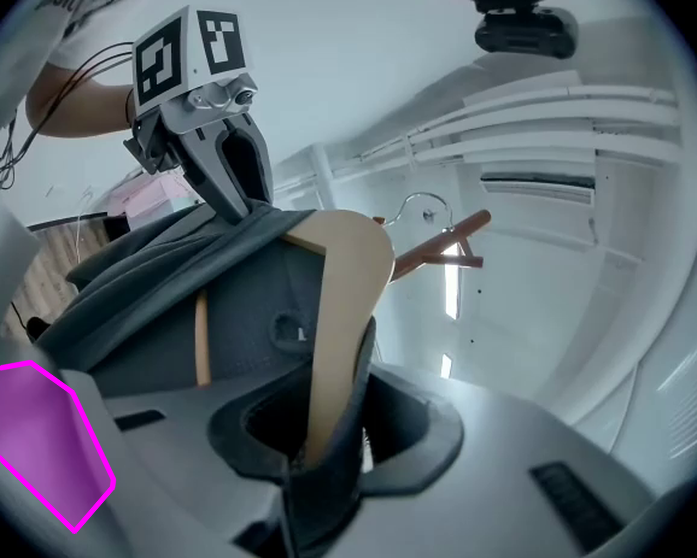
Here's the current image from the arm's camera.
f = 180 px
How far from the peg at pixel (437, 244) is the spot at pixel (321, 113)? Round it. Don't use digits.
Five feet.
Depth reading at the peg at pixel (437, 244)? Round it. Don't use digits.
One foot.
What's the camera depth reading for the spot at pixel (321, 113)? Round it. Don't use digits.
Four feet.
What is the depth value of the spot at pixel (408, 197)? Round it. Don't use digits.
Seven feet.
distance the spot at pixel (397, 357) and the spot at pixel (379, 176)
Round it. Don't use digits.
Eleven feet.
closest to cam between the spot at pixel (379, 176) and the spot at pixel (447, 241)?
The spot at pixel (447, 241).
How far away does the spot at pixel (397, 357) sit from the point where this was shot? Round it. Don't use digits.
Eleven feet.
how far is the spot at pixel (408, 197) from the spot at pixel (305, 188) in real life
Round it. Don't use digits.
Four feet.
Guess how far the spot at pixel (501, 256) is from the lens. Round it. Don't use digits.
Five feet.
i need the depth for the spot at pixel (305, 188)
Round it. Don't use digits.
Seven feet.
